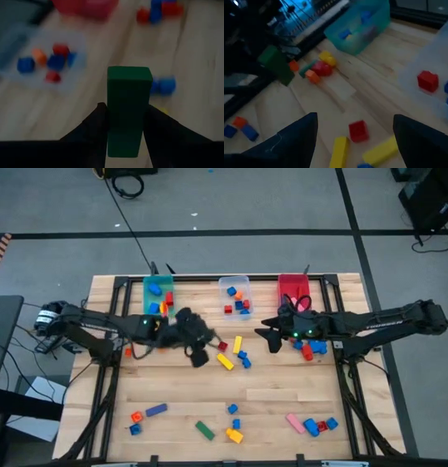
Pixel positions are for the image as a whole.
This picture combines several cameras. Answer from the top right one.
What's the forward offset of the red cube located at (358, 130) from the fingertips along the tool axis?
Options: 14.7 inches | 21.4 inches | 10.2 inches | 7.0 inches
7.0 inches
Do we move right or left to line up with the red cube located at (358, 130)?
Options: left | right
right
